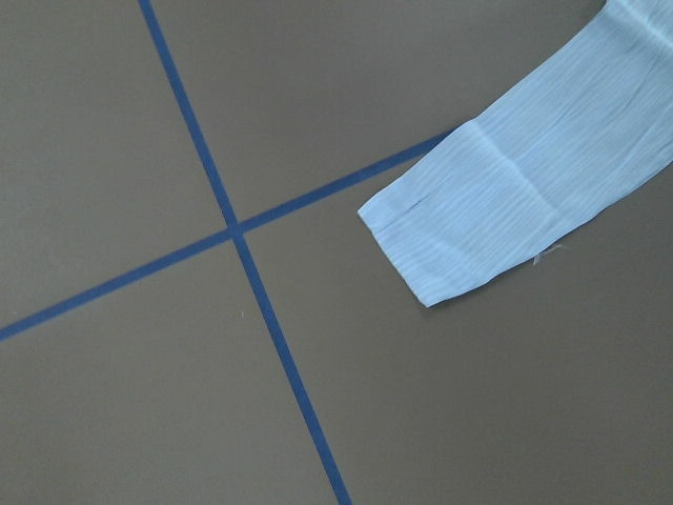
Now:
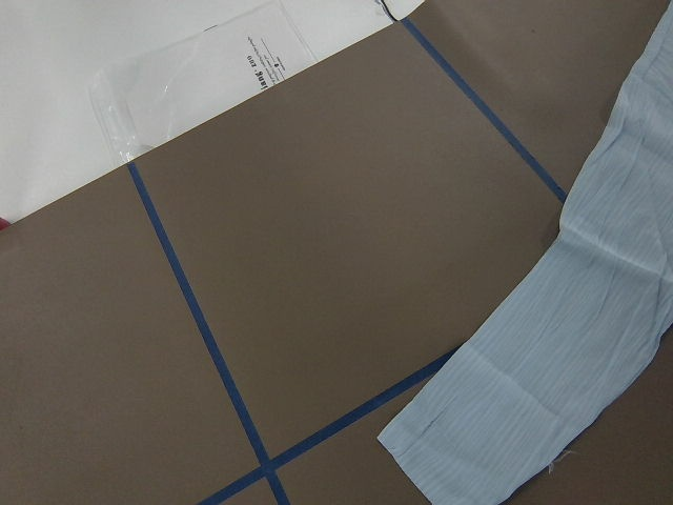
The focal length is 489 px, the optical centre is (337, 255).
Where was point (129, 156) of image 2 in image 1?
out of view
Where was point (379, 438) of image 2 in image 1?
[359, 211]
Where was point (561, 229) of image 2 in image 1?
[607, 2]
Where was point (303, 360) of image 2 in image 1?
[284, 121]
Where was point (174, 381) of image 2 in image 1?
[133, 128]
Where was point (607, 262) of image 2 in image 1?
[650, 48]
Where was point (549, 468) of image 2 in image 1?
[534, 260]
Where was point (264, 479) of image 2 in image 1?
[230, 241]
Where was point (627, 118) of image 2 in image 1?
out of view
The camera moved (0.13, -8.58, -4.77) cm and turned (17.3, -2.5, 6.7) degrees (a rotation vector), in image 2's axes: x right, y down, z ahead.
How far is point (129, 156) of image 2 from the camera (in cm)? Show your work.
Match in image 1: out of view, so can't triangulate
Estimated depth ≈ 74.1 cm
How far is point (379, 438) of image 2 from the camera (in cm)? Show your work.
Match in image 1: (359, 211)
Lens distortion: small
Corrected for the turn = (359, 211) rotated by (-17.3, 2.5, -6.7) degrees = (385, 356)
Shift in y = 356 − 438 = -82 px
Pixels from centre = 356 − 255 = 101 px
Depth = (focal length × move down − pixels from centre × move ahead) / shift = (489 × (-8.58) − 101 × (-4.77)) / (-82) = (-4195.62 − (-481.77)) / (-82) = -3713.85 / (-82) = 45.3 cm
